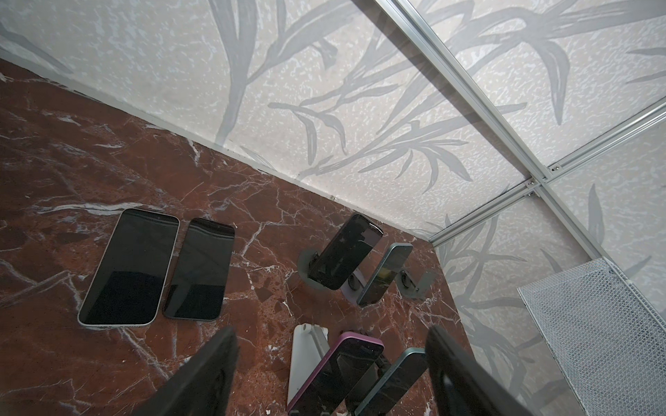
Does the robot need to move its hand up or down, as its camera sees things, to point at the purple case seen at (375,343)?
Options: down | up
down
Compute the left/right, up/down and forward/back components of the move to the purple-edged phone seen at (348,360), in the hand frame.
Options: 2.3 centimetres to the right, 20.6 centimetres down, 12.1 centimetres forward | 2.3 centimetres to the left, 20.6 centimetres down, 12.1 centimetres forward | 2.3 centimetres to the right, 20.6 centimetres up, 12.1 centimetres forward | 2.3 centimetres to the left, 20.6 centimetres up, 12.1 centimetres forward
2.3 centimetres to the right, 20.6 centimetres down, 12.1 centimetres forward
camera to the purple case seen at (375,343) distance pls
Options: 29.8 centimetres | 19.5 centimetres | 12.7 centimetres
29.8 centimetres
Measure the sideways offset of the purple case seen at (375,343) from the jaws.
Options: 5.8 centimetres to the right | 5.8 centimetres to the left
5.8 centimetres to the right
